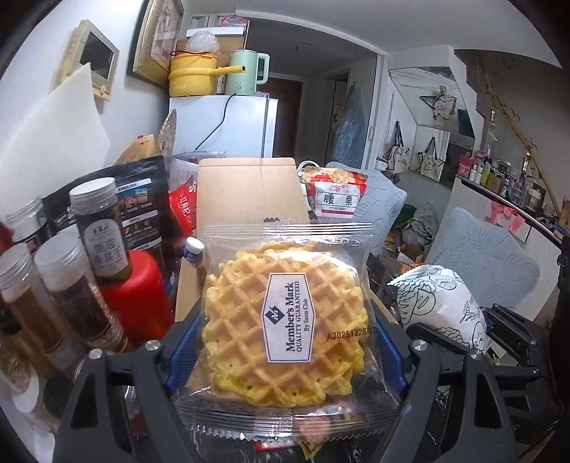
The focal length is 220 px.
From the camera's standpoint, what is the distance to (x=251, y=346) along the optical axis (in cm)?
8.2

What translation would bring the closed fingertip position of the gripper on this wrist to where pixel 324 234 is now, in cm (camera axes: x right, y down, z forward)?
(2.4, -3.8, 0.0)

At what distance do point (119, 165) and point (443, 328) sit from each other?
0.41 m

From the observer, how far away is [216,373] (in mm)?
77

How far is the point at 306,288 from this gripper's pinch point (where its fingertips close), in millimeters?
37

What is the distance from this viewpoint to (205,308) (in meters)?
0.09

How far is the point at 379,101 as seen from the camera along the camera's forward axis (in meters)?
1.58

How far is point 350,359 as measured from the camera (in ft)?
0.27

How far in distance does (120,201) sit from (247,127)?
80.2 centimetres

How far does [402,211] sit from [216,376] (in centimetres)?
232.9

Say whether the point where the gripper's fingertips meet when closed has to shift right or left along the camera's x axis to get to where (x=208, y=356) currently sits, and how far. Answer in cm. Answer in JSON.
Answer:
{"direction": "left", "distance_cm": 3.2}

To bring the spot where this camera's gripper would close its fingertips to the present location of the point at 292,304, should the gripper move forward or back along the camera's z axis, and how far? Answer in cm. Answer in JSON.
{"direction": "back", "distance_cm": 3.8}

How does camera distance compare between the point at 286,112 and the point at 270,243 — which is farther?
the point at 286,112

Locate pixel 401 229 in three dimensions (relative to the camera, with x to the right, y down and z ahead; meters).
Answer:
(1.196, -0.120, 1.998)

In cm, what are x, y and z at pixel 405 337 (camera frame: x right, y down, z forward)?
(5.1, 4.0, 7.4)

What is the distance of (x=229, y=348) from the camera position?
81mm

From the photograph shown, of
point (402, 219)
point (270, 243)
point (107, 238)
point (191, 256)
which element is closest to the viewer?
point (270, 243)

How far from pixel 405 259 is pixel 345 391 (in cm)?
173.8

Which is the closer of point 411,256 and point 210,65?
point 210,65

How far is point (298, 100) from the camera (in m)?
3.30

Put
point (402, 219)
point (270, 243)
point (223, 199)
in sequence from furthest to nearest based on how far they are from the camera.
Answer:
point (402, 219) → point (223, 199) → point (270, 243)

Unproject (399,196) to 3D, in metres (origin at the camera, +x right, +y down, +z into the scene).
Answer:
(0.381, -0.148, 0.638)

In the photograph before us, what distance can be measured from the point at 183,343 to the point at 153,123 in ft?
3.52

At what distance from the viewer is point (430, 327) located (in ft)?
0.33

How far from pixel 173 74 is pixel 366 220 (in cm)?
102.7

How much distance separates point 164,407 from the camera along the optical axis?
0.04 meters

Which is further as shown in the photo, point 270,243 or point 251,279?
point 270,243
